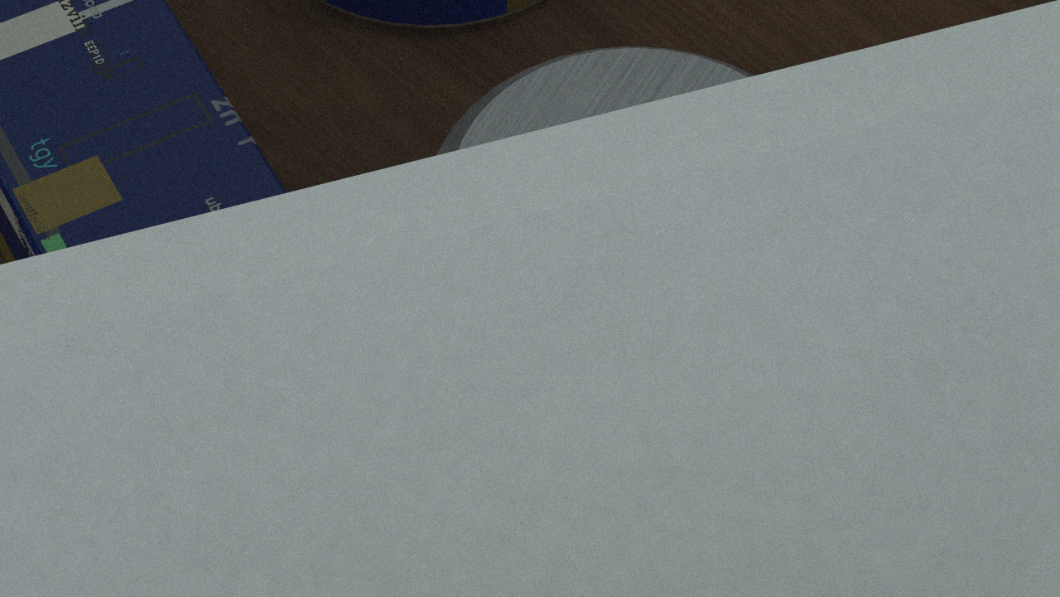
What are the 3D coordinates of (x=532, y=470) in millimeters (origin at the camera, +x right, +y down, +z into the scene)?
(0, 20, 302)

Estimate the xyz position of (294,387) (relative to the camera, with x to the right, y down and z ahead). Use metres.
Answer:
(-0.025, 0.010, 0.274)

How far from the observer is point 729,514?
1.069 feet

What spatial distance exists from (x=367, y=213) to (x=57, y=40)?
0.272 m

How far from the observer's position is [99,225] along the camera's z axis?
49.1 cm

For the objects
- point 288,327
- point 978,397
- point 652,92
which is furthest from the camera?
point 652,92

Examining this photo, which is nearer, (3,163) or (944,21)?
(3,163)

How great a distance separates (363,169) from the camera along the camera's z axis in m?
0.553

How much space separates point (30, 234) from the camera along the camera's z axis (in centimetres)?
49.0

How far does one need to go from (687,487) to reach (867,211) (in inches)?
2.01

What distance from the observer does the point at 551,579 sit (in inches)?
12.76

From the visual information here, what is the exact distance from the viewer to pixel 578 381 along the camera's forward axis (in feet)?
0.953

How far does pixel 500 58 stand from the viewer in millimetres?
572

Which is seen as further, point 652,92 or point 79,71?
point 79,71

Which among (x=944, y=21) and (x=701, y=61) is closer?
(x=701, y=61)

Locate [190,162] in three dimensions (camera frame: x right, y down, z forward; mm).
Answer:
(-67, -27, 500)

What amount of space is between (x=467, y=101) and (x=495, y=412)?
0.918ft

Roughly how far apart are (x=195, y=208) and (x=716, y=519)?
0.640ft

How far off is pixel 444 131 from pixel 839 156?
292 millimetres

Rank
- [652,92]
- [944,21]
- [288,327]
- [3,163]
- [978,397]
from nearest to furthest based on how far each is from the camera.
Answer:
[288,327] → [978,397] → [652,92] → [3,163] → [944,21]

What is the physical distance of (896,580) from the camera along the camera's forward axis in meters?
0.355

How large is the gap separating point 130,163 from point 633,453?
218 millimetres

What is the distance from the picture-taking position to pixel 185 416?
27.2 centimetres
